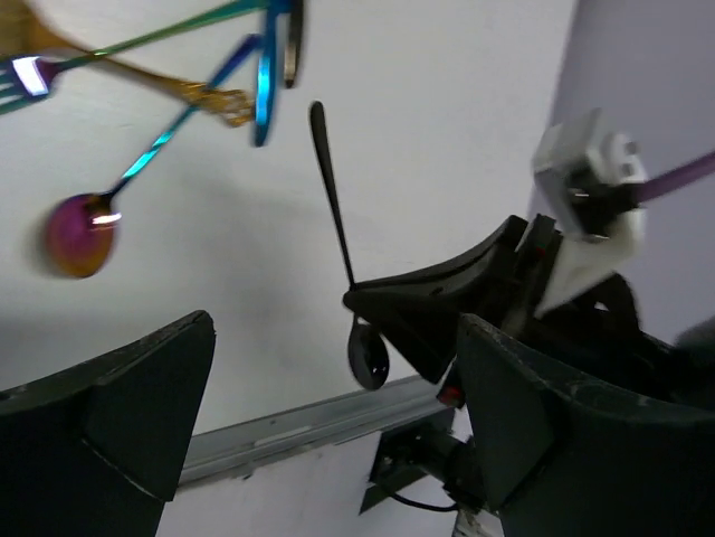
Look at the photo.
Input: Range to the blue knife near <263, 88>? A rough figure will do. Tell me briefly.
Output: The blue knife near <263, 88> sits about 33 cm away.
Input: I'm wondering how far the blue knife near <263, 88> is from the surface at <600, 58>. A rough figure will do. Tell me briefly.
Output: roughly 71 cm
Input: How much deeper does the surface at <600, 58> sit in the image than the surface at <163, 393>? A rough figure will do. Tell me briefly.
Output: It's 65 cm farther away.
